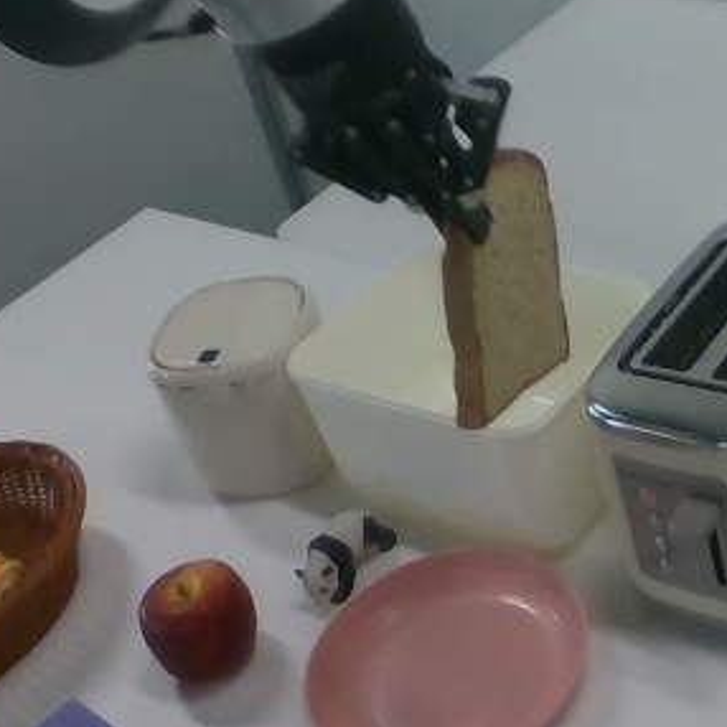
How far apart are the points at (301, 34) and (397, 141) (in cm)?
8.1
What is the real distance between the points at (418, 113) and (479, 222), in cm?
8.7
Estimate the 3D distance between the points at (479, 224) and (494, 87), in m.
0.093
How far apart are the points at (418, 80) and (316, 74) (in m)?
0.052
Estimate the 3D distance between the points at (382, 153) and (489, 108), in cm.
6.7
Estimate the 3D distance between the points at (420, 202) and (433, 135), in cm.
5.3
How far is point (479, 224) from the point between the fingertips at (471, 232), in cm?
1.9
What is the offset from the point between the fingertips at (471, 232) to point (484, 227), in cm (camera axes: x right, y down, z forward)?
0.8, -0.2, -1.8
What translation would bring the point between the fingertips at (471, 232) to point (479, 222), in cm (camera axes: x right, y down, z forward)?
0.5, -0.5, -2.0
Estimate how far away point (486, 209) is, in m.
0.829
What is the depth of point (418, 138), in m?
0.769
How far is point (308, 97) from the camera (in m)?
0.731
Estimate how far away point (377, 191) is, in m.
0.815
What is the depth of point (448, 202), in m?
0.808
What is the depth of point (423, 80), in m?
0.744
